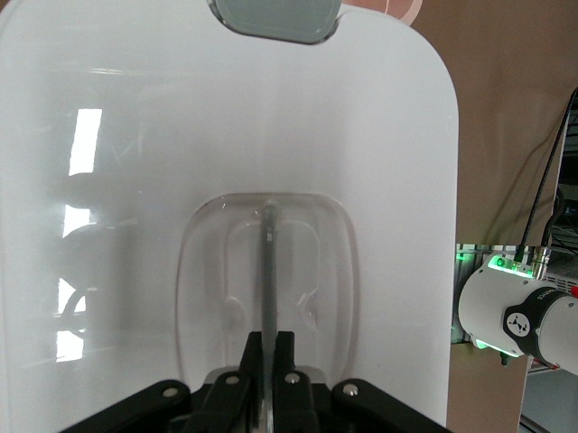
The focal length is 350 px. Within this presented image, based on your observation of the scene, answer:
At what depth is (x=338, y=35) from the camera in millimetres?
177

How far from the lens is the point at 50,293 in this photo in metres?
0.154

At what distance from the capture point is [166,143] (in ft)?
0.548

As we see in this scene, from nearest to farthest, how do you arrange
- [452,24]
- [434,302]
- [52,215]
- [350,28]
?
[52,215] < [350,28] < [434,302] < [452,24]

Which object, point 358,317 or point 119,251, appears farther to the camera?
point 358,317

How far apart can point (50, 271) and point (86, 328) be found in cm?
3.1

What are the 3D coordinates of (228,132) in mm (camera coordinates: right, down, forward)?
(-32, -44, 173)

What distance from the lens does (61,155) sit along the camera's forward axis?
0.499 ft

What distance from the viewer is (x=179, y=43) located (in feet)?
0.537

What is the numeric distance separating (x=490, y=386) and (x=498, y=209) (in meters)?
0.370

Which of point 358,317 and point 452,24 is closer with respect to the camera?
point 358,317

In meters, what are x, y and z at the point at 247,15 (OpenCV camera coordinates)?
(-0.021, -0.098, 0.167)

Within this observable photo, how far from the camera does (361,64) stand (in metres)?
0.182

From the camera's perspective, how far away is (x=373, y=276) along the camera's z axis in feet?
0.632

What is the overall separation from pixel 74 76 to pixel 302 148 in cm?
10.8

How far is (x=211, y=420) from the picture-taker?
0.089 metres

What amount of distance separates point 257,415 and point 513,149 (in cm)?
73.1

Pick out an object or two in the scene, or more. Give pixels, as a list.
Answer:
- clear handle (268, 271)
